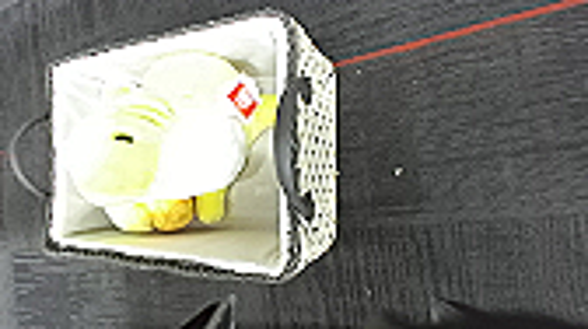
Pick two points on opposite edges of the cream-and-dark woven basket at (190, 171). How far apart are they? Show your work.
True size: about 28.6 cm
Endpoints: (190, 29), (190, 274)
Size in the image = 274 - 29 = 245 px
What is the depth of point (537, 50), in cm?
37.1
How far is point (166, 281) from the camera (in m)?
0.584
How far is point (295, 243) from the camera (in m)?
0.308
